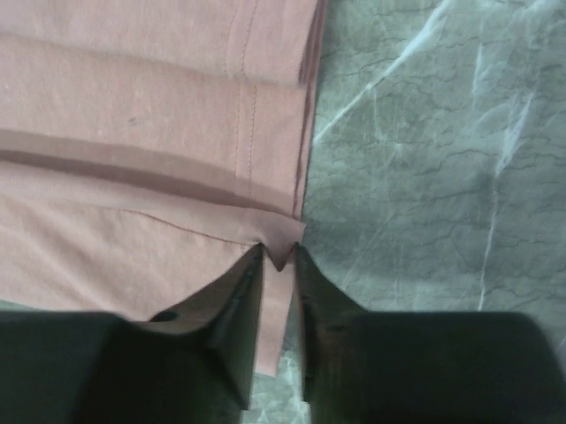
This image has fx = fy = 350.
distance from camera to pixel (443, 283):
0.16 meters
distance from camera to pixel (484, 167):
0.14 meters
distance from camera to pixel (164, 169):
0.15 meters
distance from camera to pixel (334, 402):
0.05 meters
